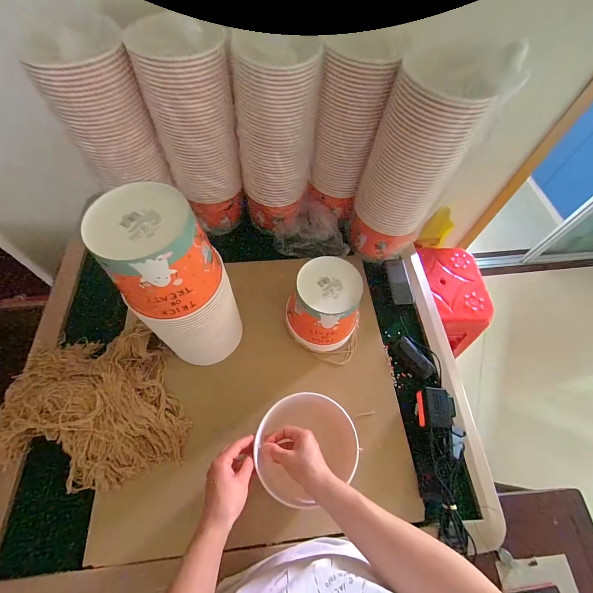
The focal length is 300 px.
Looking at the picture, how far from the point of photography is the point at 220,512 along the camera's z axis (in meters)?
0.39

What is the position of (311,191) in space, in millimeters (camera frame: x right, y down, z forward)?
(40, -274, 787)

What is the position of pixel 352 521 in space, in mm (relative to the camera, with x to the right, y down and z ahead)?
(73, 292, 390)

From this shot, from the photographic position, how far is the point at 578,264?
207.5 centimetres

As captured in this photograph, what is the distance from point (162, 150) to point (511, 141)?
118.6 cm

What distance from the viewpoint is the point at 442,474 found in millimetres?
556

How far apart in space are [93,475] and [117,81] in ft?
2.23

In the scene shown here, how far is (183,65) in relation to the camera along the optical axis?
0.48 metres

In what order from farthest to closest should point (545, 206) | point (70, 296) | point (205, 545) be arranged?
point (545, 206) > point (70, 296) > point (205, 545)

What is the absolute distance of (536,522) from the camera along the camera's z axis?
93.7 cm

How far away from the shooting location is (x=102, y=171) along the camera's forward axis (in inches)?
23.90

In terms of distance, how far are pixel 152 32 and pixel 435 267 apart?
949 mm

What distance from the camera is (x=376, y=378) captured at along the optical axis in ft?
2.17

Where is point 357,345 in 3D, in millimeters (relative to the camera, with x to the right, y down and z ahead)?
(141, 114, 695)

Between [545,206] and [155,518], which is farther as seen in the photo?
[545,206]

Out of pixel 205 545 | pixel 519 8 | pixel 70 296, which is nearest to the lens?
pixel 205 545

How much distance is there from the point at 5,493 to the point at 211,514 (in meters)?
0.45

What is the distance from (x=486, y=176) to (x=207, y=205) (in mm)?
1118

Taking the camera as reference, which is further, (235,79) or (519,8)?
(519,8)

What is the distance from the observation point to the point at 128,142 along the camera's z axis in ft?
1.86

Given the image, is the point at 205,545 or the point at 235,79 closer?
the point at 205,545

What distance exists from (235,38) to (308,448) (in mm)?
673

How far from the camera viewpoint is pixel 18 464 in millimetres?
557
